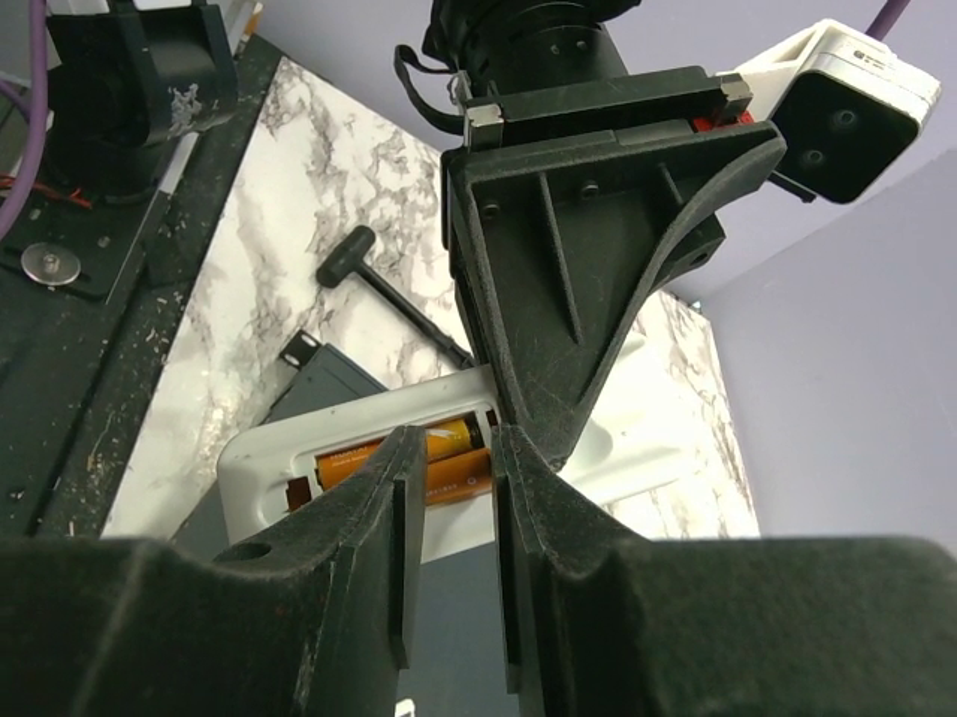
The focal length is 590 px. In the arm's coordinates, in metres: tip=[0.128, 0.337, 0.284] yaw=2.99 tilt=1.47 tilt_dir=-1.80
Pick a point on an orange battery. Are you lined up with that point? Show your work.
Orange battery: at (459, 477)
Spot straight below the gripper: (435, 452)
Offset right in the picture ~ 0.006 m
Offset up in the picture ~ -0.006 m
Picture right, in the arm's axes = (cos(yaw), sin(yaw)) = (cos(2.99), sin(2.99)) = (-0.989, 0.151)
Picture up, in the arm's axes = (-sin(yaw), cos(yaw)) = (-0.151, -0.989)
Move = offset right * picture right + offset up * picture up = 0.006 * (-0.989, 0.151) + (-0.006) * (-0.151, -0.989) = (-0.005, 0.007) m
Target = tip + move = (0.128, 0.337) + (-0.005, 0.007) = (0.123, 0.344) m
Length of the move = sqrt((-0.005)**2 + 0.007**2) = 0.009 m
Lined up (within 0.02 m)? 0.009 < 0.02, so yes
